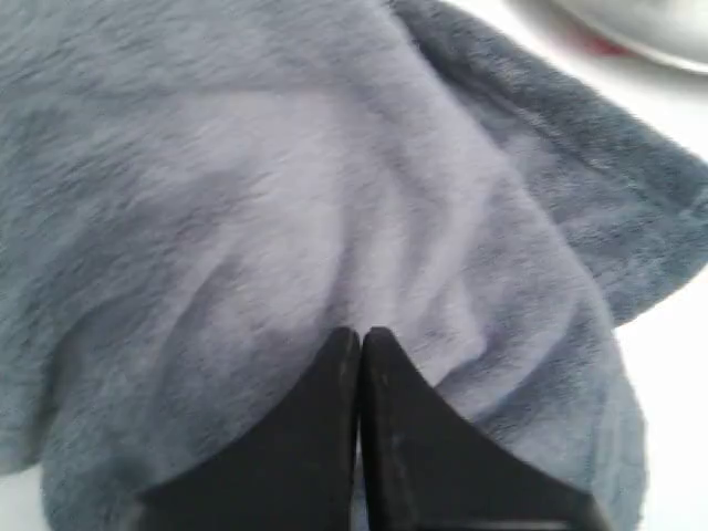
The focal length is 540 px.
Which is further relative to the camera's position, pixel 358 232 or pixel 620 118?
pixel 620 118

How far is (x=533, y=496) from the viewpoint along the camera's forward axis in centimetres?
5.6

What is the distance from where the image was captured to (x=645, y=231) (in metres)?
0.212

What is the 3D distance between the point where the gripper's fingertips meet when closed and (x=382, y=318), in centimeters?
3.9

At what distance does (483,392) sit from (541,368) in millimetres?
21

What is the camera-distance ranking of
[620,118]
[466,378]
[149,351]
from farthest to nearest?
[620,118]
[466,378]
[149,351]

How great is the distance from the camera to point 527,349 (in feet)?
0.559

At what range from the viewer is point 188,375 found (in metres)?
0.145

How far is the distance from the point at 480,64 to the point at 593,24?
5.6 centimetres

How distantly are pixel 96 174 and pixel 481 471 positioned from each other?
100 millimetres

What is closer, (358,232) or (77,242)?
(77,242)

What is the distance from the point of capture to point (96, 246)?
4.93 inches

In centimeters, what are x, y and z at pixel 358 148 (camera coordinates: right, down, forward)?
(0.2, -2.5, 14.7)

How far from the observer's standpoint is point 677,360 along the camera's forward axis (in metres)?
0.209

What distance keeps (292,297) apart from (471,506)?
0.314ft

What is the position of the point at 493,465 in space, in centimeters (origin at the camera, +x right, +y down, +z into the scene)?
(1.7, 2.6, 6.5)

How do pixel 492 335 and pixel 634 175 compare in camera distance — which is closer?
pixel 492 335

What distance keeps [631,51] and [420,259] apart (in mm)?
150

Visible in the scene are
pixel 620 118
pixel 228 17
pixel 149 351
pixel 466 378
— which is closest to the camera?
pixel 228 17

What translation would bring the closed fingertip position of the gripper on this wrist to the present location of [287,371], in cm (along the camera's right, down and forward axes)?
(-1.9, 0.1, 2.7)

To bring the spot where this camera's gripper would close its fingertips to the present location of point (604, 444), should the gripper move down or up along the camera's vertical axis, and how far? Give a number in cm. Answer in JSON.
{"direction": "down", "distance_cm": 3.1}

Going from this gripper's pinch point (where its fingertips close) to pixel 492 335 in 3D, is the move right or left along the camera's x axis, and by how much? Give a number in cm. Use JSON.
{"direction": "right", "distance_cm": 4.2}

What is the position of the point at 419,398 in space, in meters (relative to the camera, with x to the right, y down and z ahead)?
(0.010, 0.024, 0.085)

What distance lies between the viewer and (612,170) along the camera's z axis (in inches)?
8.51

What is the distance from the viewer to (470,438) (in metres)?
0.073

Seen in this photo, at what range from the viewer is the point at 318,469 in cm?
6.3
